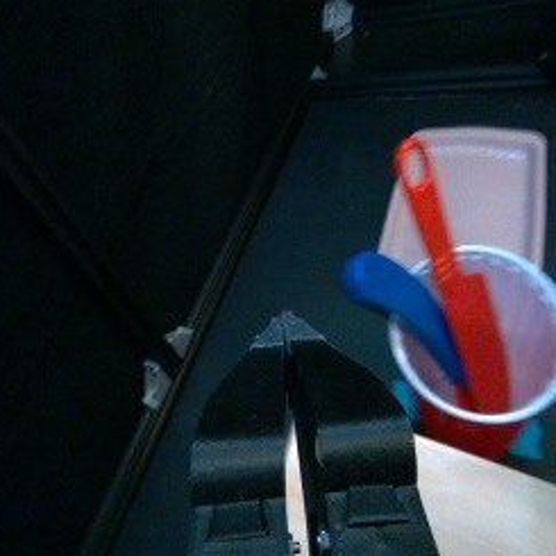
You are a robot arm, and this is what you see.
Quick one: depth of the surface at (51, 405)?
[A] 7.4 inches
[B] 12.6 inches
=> [B] 12.6 inches
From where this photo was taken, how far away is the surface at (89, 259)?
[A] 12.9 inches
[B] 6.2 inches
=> [A] 12.9 inches
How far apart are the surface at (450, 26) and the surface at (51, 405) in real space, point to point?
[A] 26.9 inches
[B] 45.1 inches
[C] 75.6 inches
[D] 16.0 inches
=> [A] 26.9 inches
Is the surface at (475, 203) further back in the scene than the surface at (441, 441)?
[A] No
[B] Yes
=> [B] Yes
